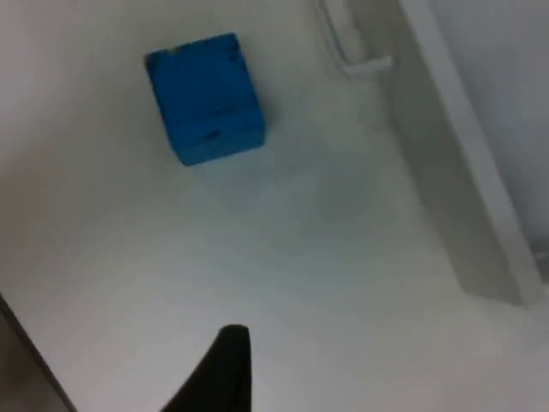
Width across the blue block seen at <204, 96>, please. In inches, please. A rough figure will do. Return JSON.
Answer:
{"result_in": 2}
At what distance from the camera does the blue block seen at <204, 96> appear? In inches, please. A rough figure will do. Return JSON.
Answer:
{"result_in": 10}
